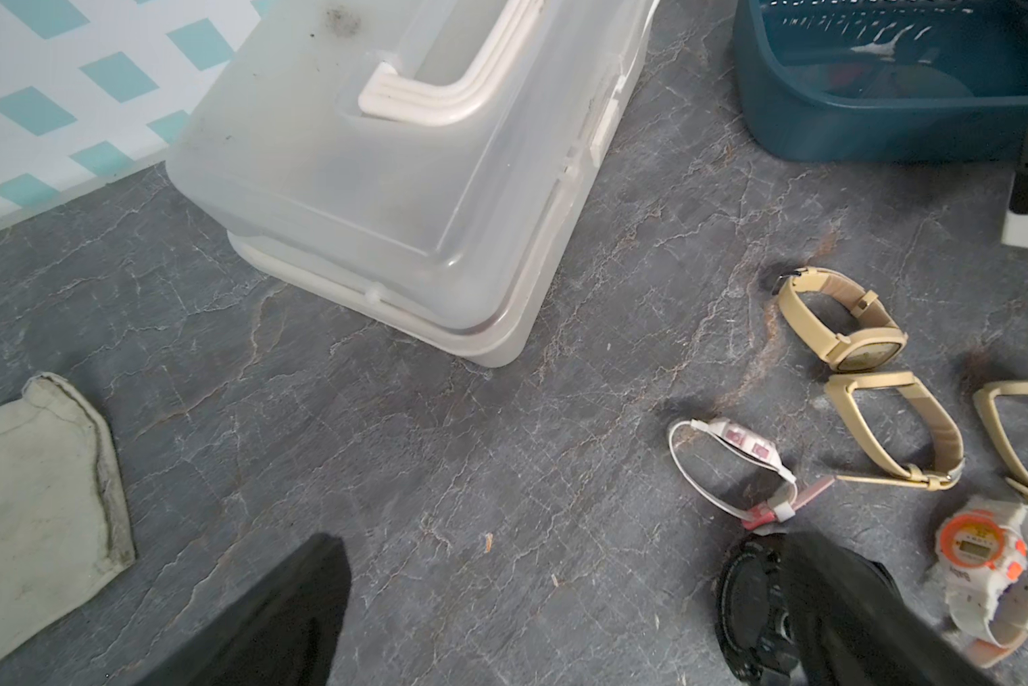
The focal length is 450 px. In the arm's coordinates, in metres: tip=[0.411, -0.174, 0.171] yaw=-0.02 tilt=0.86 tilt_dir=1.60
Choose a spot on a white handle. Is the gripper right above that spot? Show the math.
White handle: at (454, 98)
Going straight down, the gripper lands at: (577, 529)
Gap right in the image: about -0.042 m
Gap up in the image: about 0.150 m
Image right, in the arm's axes = (cos(yaw), sin(yaw)) = (cos(-0.02), sin(-0.02)) = (1.000, -0.020)
Image up, in the arm's axes = (-sin(yaw), cos(yaw)) = (0.020, 1.000)
Move = gap right * image right + gap up * image up = -0.042 * (1.000, -0.020) + 0.150 * (0.020, 1.000) = (-0.039, 0.151) m
Target = tip + move = (0.411, -0.174) + (-0.039, 0.151) = (0.372, -0.023) m
Distance to move = sqrt((-0.039)^2 + 0.151^2) = 0.156 m
Lined up (within 0.02 m)? 0.156 >= 0.02, so no
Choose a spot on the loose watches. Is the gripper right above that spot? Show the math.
Loose watches: at (977, 545)
Going straight down, the gripper lands at: (577, 529)
Gap right in the image: about 0.188 m
Gap up in the image: about -0.006 m
Image right, in the arm's axes = (cos(yaw), sin(yaw)) = (cos(-0.02), sin(-0.02)) = (1.000, -0.020)
Image up, in the arm's axes = (-sin(yaw), cos(yaw)) = (0.020, 1.000)
Move = gap right * image right + gap up * image up = 0.188 * (1.000, -0.020) + (-0.006) * (0.020, 1.000) = (0.188, -0.010) m
Target = tip + move = (0.411, -0.174) + (0.188, -0.010) = (0.599, -0.184) m
Distance to move = sqrt(0.188^2 + (-0.010)^2) = 0.188 m
Lined up (within 0.02 m)? 0.188 >= 0.02, so no
